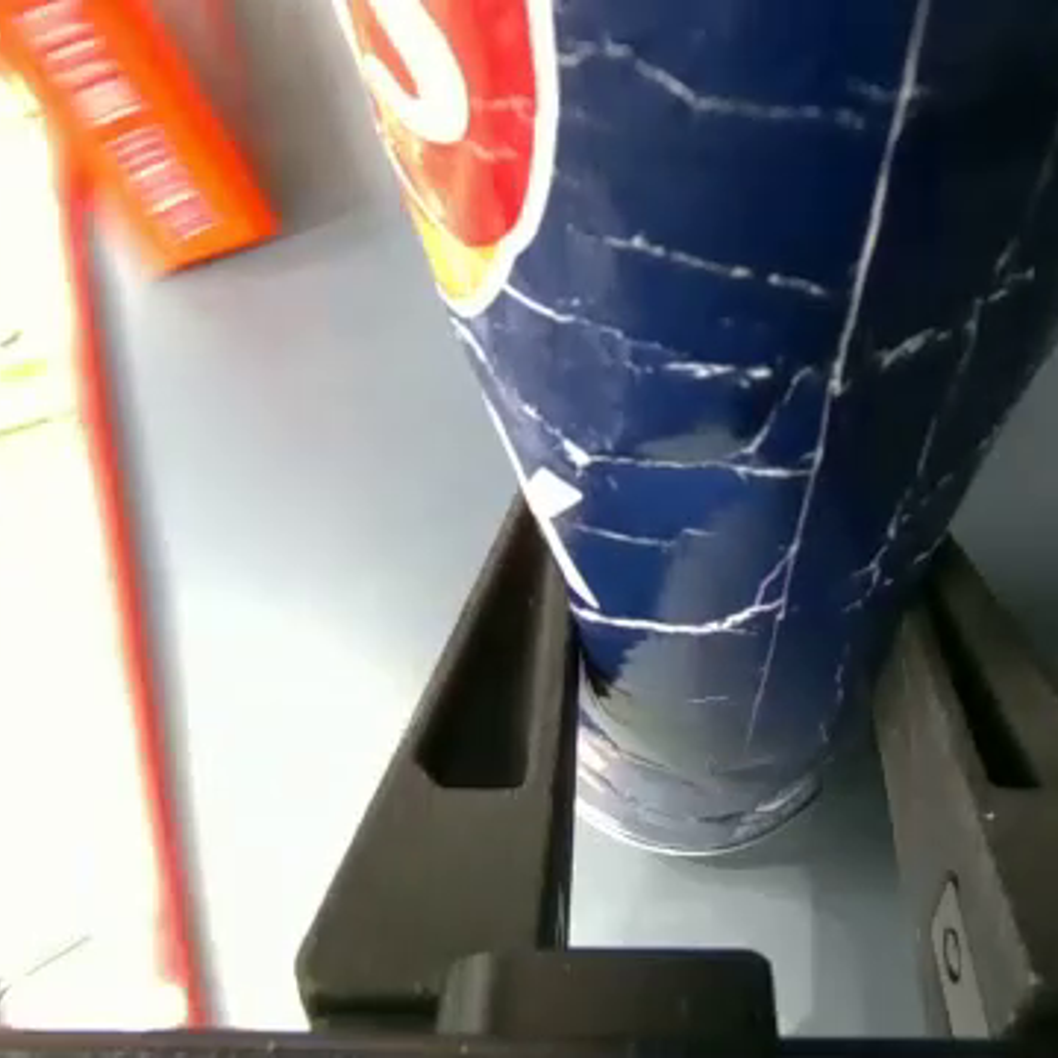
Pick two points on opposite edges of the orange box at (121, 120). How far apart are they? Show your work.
Physical size ≈ 4.1 cm
Edge pixels: (73, 152), (188, 77)
Size in the image = √((188 − 73)² + (152 − 77)²) = 137 px
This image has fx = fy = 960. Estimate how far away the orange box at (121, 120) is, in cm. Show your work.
Distance = focal length × physical size ÷ size in the image = 960 × 4.1 ÷ 137 = 28.7 cm
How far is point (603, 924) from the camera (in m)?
0.20
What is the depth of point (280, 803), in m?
0.23
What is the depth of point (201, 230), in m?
0.31
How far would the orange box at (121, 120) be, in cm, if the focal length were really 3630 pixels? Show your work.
Distance = focal length × physical size ÷ size in the image = 3630 × 4.1 ÷ 137 = 108.6 cm
